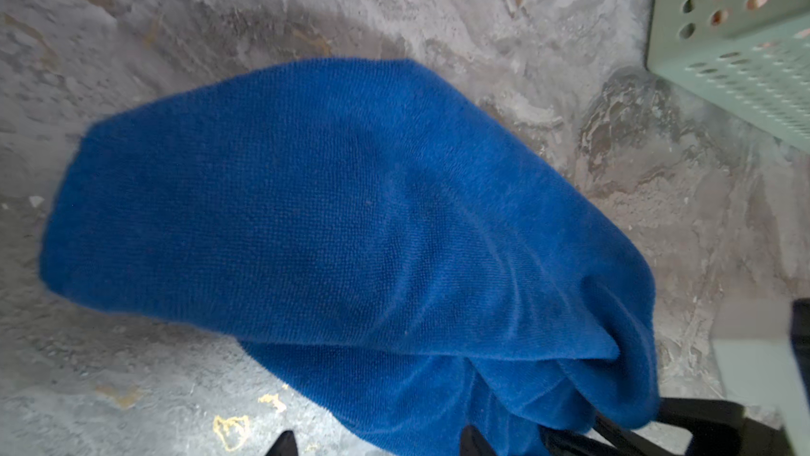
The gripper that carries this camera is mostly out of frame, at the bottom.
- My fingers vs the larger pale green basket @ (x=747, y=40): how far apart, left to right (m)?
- 0.207 metres to the right.
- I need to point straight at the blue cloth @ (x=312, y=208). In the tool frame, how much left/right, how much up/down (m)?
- 0.022 metres to the left, 0.052 metres up.
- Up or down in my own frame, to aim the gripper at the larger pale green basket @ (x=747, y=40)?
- Up.
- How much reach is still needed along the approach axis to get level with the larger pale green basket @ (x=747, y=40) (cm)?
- 14.7 centimetres.
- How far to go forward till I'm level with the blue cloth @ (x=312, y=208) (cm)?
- 4.9 centimetres.
